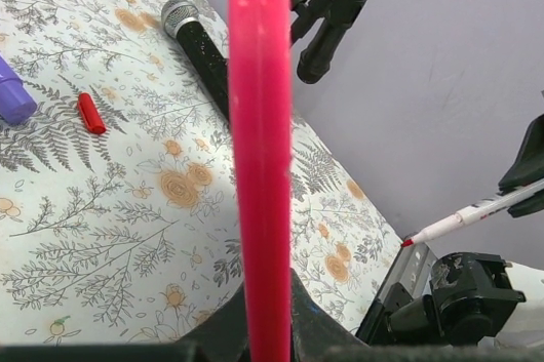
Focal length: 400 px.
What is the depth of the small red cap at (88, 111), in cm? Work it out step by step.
Real size ≈ 4.4 cm
Opposite edges: (79, 93), (100, 135)
Size in the image = √((100 - 79)² + (135 - 93)²) = 47 px
Depth = focal length × real size / size in the image = 400 × 4.4 / 47 = 37.4 cm
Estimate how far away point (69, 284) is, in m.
0.267
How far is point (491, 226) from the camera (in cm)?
67.7
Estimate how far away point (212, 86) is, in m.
0.513
